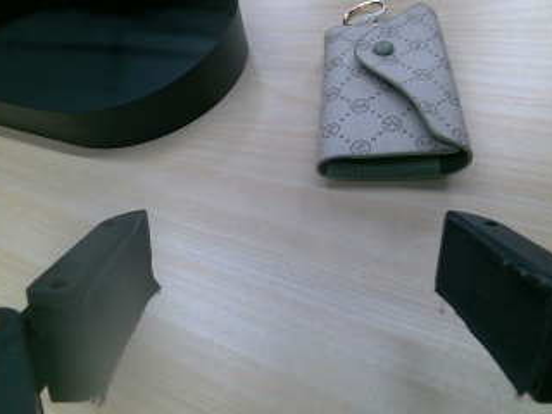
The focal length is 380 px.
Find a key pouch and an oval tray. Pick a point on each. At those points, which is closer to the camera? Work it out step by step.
Key pouch: at (388, 95), depth ~ 17.4 cm
Oval tray: at (112, 121), depth ~ 20.7 cm
Depths: 17.4 < 20.7
Closer: key pouch
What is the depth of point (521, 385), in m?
0.072
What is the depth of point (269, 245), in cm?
16.8
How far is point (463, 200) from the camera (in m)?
0.162
